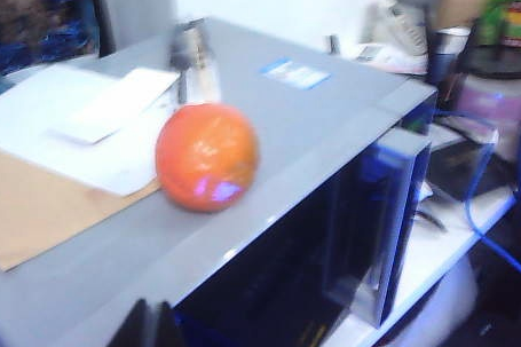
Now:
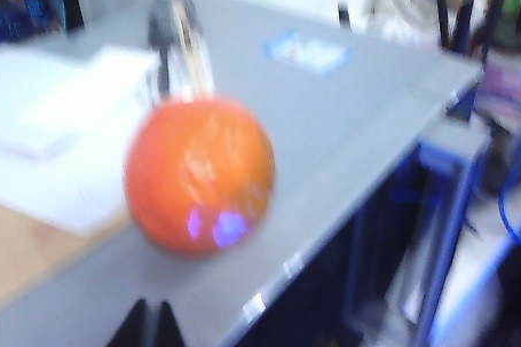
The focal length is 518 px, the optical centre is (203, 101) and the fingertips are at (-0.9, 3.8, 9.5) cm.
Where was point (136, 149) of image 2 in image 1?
[163, 137]
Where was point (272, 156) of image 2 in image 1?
[258, 145]
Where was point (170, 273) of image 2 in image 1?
[184, 222]
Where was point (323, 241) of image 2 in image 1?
[292, 205]
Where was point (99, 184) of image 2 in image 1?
[133, 166]
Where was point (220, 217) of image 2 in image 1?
[220, 183]
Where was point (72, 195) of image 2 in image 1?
[115, 172]
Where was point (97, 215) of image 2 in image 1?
[134, 187]
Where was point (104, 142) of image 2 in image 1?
[137, 137]
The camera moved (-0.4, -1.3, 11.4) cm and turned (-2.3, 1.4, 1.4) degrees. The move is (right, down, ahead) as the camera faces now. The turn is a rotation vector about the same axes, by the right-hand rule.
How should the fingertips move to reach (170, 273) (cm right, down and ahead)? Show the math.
Match in image 1: (184, 222)
Lens distortion: small
With the camera's turn undone = (184, 222) rotated by (2.3, -1.4, -1.4) degrees = (174, 201)
Disparity in y = 201 − 273 = -72 px
Pixels from centre = 201 − 101 = 100 px
Depth = (focal length × move down − pixels from centre × move ahead) / disparity = (518 × (-1.3) − 100 × 11.4) / (-72) = (-673.4 − 1140) / (-72) = -1813.4 / (-72) = 25.2 cm
Right of the camera = (x − centre x) × depth / focal length = (170 − 203) × 25.2 / 518 = -1.6 cm
Down from the camera = (y − centre y) × depth / focal length = (273 − 101) × 25.2 / 518 = 8.4 cm
Offset = (right, down, depth) − fingertips = (-1.6, 8.4, 25.2) − (-0.9, 3.8, 9.5) = (-0.7, 4.6, 15.7) cm
Between the fingers? no
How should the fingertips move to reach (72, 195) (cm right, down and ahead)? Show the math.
Match in image 1: (115, 172)
Lens distortion: small
With the camera's turn undone = (115, 172) rotated by (2.3, -1.4, -1.4) degrees = (104, 153)
Disparity in y = 153 − 195 = -42 px
Pixels from centre = 153 − 101 = 52 px
Depth = (focal length × move down − pixels from centre × move ahead) / disparity = (518 × (-1.3) − 52 × 11.4) / (-42) = (-673.4 − 592.8) / (-42) = -1266.2 / (-42) = 30.1 cm
Right of the camera = (x − centre x) × depth / focal length = (72 − 203) × 30.1 / 518 = -7.6 cm
Down from the camera = (y − centre y) × depth / focal length = (195 − 101) × 30.1 / 518 = 5.5 cm
Offset = (right, down, depth) − fingertips = (-7.6, 5.5, 30.1) − (-0.9, 3.8, 9.5) = (-6.7, 1.7, 20.6) cm
Between the fingers? no
